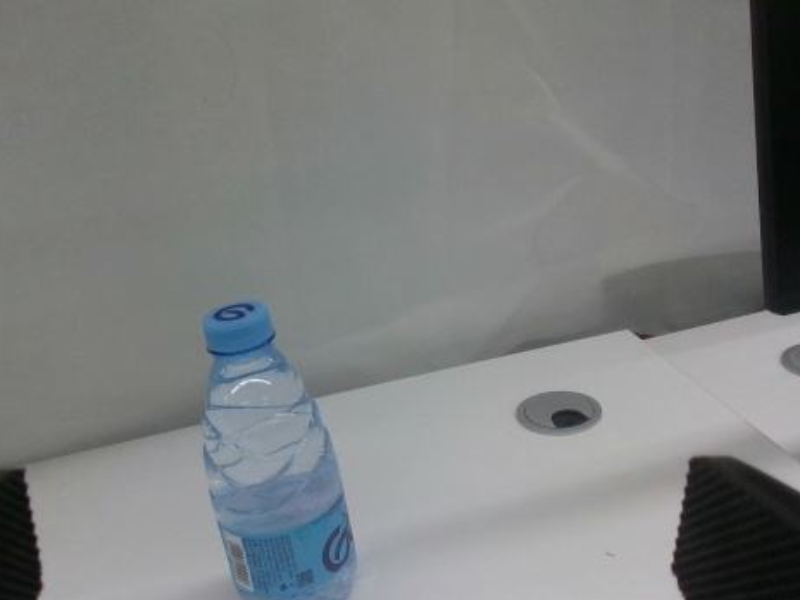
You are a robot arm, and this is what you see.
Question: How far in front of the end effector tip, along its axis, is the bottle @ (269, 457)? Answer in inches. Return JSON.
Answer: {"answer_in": 8.9}

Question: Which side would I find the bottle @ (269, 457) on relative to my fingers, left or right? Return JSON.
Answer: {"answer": "left"}

